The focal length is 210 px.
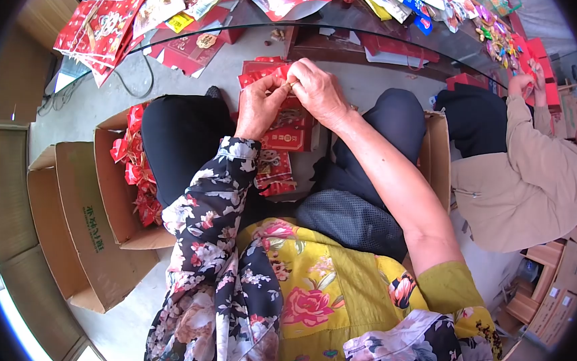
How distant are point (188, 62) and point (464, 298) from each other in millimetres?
1035

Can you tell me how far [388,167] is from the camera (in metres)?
0.285

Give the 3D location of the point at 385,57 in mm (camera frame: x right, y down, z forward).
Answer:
(384, -483, 646)

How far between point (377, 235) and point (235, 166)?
0.252 m

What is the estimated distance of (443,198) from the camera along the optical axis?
57.2 centimetres

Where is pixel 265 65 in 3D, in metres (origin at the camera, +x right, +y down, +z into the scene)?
(-0.069, -0.335, 0.535)

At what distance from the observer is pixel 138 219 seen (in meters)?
0.580

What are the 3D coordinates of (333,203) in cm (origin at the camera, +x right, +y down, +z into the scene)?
(7.7, 4.0, 35.4)

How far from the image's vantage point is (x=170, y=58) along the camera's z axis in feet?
2.189

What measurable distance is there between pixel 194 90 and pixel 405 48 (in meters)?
0.809

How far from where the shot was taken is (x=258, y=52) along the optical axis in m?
0.714

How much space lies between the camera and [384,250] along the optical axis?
12.64 inches

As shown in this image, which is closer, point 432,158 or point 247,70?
point 247,70

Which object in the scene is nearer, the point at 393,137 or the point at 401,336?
the point at 401,336

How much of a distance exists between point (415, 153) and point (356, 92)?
1.939 ft

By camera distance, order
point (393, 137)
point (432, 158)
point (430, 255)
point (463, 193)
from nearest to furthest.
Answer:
point (430, 255) < point (393, 137) < point (463, 193) < point (432, 158)

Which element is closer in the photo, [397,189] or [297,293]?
[297,293]

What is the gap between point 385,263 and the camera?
0.885ft

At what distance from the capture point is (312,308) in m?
0.212

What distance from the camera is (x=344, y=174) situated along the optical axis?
0.426m

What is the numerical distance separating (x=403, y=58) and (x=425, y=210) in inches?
29.22

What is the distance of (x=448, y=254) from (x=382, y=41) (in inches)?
25.75

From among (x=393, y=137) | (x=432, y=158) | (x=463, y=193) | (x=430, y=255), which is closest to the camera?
(x=430, y=255)
